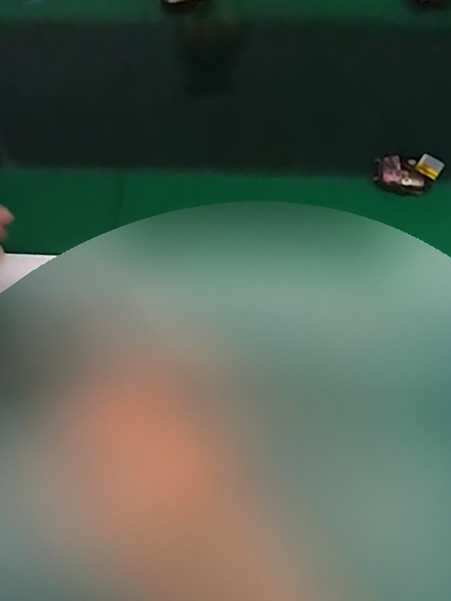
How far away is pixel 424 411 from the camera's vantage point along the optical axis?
42.4 centimetres

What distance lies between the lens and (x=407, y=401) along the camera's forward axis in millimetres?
429

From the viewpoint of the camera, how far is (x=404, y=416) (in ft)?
1.409

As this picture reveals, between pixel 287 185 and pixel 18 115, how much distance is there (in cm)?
46.8

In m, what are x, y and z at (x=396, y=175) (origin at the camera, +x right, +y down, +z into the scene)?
(0.146, -0.107, 0.450)

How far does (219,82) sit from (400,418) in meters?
0.854

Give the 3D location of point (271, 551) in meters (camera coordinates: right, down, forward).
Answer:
(0.040, 0.217, 0.440)

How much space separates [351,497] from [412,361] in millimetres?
127

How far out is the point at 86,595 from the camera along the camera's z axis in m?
0.419

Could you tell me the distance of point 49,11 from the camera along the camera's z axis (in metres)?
0.602

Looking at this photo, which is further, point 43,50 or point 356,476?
point 43,50

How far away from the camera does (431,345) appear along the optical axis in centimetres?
42.1

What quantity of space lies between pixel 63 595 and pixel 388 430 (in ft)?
0.996

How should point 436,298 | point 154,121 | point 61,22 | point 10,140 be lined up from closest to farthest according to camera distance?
point 436,298
point 61,22
point 10,140
point 154,121

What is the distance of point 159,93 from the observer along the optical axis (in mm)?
947

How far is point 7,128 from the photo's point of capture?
2.390ft

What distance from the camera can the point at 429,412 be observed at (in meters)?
0.422

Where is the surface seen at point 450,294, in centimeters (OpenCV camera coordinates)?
(18.0, -0.5, 41.8)

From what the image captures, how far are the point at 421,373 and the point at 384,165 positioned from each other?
7.13 inches

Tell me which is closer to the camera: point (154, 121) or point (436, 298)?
point (436, 298)

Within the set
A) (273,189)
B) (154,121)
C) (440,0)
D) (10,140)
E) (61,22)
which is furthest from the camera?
(154,121)

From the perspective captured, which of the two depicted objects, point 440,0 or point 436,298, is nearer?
point 436,298

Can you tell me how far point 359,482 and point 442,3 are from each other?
1.700 feet
